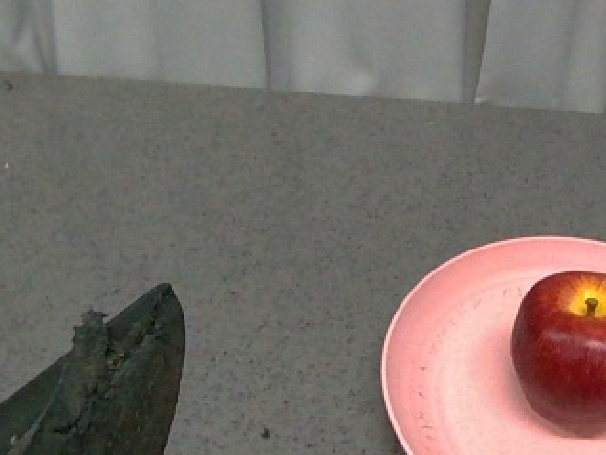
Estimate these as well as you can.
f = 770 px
The image puts the point at [289, 299] at a depth of 0.513 m.
The point at [312, 366] has a depth from the camera of 0.466 m.
From where the picture was taken, the point at [33, 419] is about 0.079 m away.
